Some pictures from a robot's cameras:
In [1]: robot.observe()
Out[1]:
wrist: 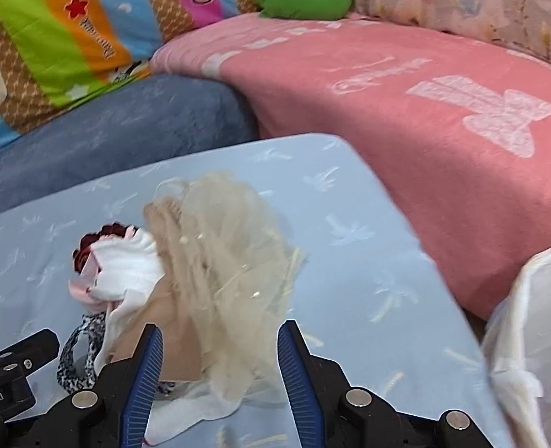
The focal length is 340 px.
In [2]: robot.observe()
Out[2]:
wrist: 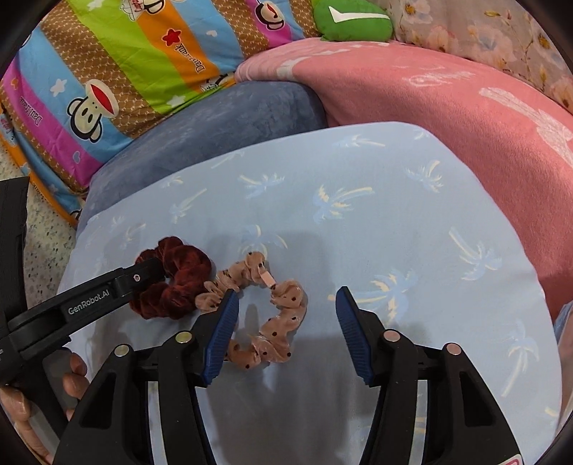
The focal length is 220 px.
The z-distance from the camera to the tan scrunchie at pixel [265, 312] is 13.6 cm.
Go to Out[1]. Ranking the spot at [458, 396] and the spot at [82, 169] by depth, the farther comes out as the spot at [82, 169].
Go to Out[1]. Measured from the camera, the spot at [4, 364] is 10.6 cm away.
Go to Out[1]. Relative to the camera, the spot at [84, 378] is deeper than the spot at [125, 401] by 13.9 cm.
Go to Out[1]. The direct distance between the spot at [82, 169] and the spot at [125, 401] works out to 61.5 cm.
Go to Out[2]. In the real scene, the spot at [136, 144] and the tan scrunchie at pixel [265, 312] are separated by 74.0 cm, point to point.
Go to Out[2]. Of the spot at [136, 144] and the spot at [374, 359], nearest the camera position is the spot at [374, 359].
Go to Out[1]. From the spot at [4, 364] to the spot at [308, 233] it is 27.3 cm.
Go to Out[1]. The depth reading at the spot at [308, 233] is 33.0 cm.
